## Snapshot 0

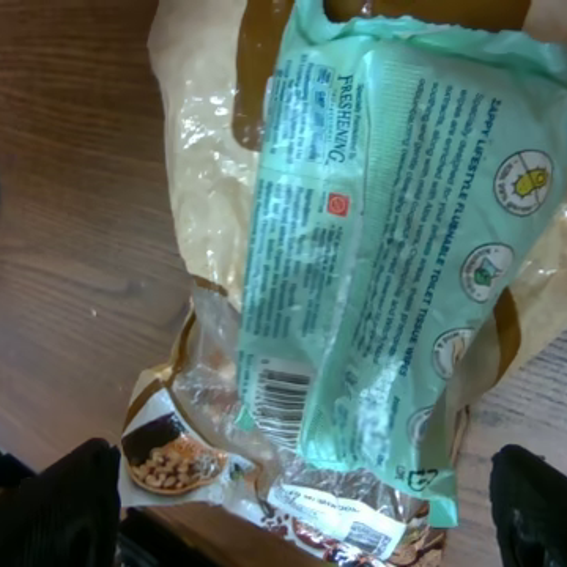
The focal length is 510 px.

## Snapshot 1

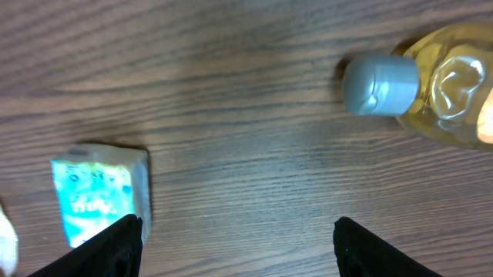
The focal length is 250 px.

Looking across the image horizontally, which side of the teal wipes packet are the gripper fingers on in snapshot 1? Right.
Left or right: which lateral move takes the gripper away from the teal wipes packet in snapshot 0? Left.
